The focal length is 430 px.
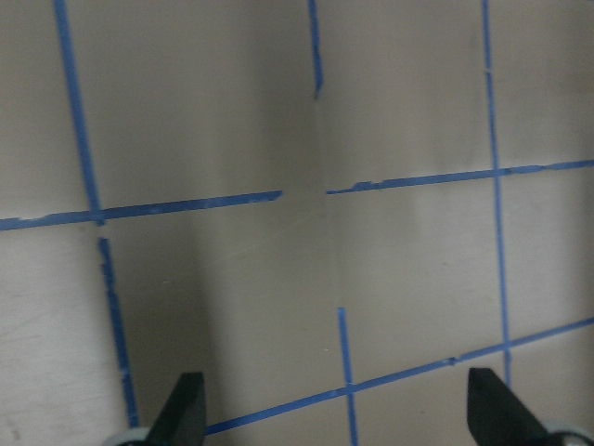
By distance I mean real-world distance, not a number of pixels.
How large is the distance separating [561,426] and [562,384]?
0.066 m

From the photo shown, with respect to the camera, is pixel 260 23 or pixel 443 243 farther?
pixel 443 243

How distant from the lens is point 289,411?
1.620ft

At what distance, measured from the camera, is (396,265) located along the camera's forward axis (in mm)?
530

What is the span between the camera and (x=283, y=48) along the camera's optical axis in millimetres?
458

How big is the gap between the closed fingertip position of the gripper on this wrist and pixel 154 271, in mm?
312

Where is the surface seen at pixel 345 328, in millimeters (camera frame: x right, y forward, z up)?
(55, 512, -123)

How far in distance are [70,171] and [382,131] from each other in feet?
1.099

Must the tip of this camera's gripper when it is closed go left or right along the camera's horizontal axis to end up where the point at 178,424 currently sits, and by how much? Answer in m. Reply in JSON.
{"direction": "left", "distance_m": 0.045}

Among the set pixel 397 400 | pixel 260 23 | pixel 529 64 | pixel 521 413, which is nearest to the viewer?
pixel 521 413

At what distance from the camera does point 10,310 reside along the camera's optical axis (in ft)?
1.272

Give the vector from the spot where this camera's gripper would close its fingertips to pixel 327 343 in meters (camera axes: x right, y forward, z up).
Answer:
(0.020, 0.344, -0.081)

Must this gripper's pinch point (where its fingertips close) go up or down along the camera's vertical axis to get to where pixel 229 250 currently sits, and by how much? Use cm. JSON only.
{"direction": "up", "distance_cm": 3.0}

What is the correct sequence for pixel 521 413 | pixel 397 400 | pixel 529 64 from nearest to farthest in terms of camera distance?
pixel 521 413 → pixel 397 400 → pixel 529 64

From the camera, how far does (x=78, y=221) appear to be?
1.317 ft

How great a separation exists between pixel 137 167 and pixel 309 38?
0.228 m

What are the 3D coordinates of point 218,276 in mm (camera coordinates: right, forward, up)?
(-85, 453, -54)

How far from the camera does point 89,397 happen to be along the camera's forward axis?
41.7 centimetres

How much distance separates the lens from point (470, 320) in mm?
579

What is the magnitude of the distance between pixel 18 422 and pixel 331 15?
0.516 m

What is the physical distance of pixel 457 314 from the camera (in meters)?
0.570

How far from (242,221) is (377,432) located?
0.318 m

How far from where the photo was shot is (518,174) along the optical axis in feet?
1.935

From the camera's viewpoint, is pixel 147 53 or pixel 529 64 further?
pixel 529 64

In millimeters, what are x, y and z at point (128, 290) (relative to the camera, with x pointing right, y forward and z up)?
(-168, 422, -64)

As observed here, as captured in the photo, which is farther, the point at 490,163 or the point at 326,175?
the point at 490,163

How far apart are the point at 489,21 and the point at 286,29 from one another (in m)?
0.280
